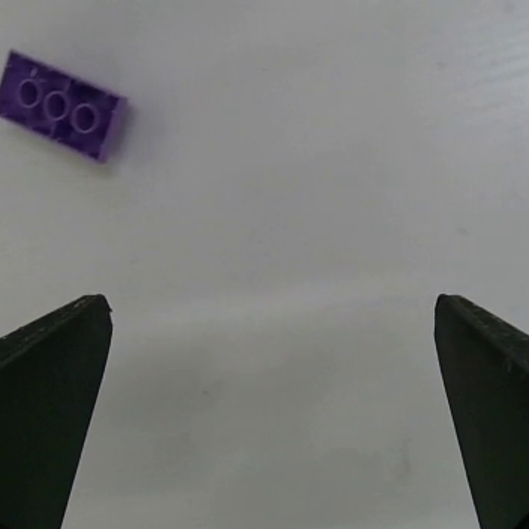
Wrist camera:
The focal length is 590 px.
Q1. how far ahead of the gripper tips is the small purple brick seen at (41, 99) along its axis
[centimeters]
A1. approximately 13.7cm

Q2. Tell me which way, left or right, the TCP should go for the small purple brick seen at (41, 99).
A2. left

